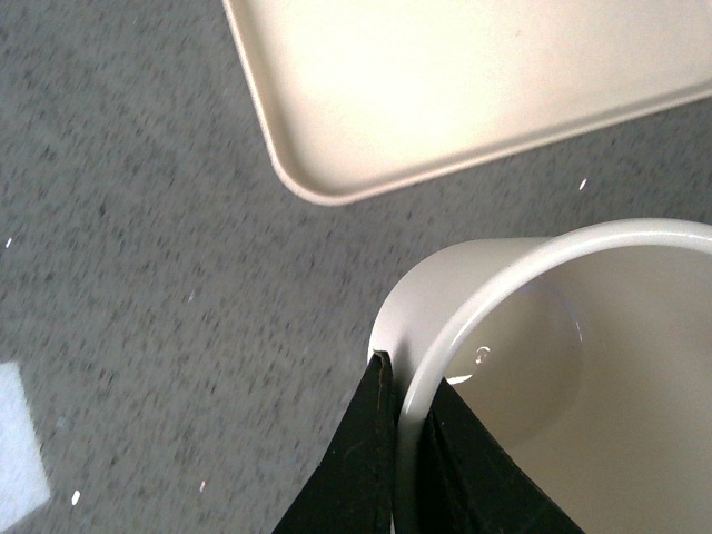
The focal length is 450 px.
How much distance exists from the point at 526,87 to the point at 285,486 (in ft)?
0.86

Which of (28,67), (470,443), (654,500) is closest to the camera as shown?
(470,443)

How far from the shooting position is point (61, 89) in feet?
0.80

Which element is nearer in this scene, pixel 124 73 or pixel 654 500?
pixel 654 500

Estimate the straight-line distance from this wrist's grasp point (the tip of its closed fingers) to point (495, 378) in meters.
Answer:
0.08

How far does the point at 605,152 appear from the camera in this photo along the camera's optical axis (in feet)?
0.86

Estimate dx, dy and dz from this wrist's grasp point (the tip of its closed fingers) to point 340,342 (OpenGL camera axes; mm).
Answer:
(-16, -15, -136)

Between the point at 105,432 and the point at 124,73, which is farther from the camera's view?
the point at 124,73

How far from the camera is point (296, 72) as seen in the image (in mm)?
254

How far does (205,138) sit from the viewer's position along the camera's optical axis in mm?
245

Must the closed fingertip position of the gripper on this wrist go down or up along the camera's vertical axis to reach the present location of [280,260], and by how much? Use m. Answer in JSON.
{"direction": "up", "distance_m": 0.028}

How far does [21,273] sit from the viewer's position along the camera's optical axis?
0.23 m

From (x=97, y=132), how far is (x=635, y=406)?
0.28m

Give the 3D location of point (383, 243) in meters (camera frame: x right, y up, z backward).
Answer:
(0.016, 0.017, -0.246)

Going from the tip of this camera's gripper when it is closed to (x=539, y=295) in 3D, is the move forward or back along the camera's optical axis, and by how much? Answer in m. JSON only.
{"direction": "forward", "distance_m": 0.062}

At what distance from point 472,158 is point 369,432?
0.699 feet

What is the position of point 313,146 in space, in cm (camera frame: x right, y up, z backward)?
(-2.3, 7.1, -24.9)

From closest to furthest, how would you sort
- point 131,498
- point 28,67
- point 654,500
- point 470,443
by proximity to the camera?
point 470,443
point 654,500
point 131,498
point 28,67

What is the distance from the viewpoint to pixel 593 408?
0.15 metres

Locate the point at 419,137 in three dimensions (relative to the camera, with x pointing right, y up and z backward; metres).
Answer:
(0.037, 0.078, -0.254)

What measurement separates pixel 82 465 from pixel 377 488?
221 millimetres

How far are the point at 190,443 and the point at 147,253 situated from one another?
10.1 cm

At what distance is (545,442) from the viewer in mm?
157

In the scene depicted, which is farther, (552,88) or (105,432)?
(552,88)

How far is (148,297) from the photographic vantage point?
23.2 cm

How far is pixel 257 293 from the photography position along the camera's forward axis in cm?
23.7

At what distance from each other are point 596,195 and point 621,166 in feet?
0.08
